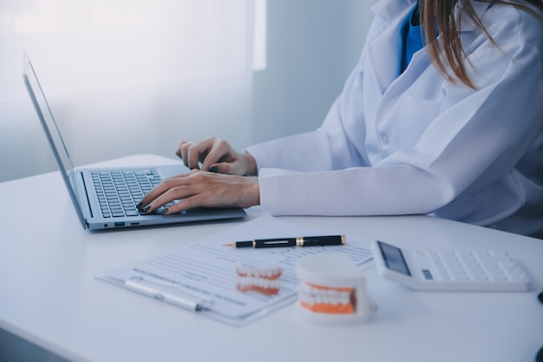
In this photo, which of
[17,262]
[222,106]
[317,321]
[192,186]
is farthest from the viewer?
[222,106]

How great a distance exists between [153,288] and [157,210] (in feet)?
1.00

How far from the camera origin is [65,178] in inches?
41.6

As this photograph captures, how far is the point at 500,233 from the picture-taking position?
3.61 feet

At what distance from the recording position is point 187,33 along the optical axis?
2.47m

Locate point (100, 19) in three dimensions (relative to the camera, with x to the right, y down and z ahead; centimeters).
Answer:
(-51, -48, 217)

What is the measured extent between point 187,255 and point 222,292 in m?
0.13

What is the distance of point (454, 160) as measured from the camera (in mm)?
1146

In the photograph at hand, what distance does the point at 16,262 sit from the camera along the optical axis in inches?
38.1

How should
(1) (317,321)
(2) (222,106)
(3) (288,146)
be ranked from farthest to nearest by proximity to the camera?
(2) (222,106) → (3) (288,146) → (1) (317,321)

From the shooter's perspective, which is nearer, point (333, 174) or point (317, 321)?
point (317, 321)

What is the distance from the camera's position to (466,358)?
0.70 meters

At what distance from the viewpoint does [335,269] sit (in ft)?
2.52

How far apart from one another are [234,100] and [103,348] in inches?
82.3

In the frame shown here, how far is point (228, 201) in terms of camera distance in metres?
1.15

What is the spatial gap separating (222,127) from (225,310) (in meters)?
1.98

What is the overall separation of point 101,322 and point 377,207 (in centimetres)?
53

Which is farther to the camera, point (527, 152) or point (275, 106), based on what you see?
point (275, 106)

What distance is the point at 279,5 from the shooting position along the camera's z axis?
2.89 m

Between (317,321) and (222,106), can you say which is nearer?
(317,321)

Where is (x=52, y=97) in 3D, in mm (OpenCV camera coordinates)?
(-636, -242, 2104)

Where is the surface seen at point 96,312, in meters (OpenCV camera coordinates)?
(-0.19, 0.15, 0.80)

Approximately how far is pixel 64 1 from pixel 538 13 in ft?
4.40
